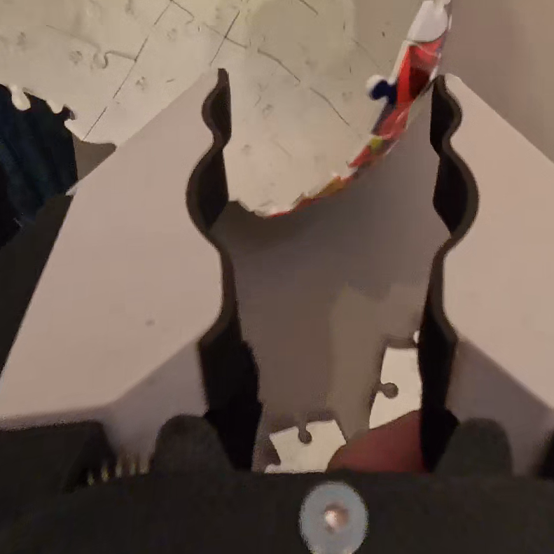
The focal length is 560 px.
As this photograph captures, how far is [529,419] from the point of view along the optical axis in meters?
0.068

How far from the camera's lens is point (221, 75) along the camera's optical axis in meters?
0.124

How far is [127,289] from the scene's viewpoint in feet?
0.266

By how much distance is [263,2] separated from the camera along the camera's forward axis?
14.0 cm

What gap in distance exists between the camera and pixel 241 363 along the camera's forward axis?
9.26 inches

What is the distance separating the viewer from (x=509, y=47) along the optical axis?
0.610 ft

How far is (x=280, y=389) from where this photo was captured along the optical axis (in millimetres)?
234

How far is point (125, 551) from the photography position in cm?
5.6

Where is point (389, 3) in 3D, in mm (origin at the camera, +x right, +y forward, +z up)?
(25, 116, 62)

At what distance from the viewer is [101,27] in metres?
0.154
